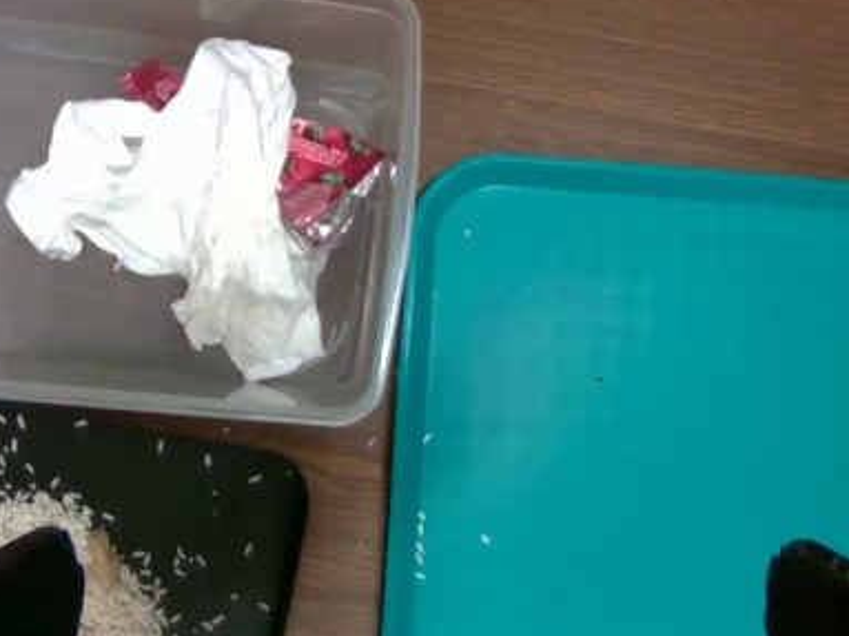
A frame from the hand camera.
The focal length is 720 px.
### Robot, how far are your fingertips from the teal tray at column 670, row 399? Reply in plain English.
The gap from the gripper tips to the teal tray at column 670, row 399 is around 13.1 inches.

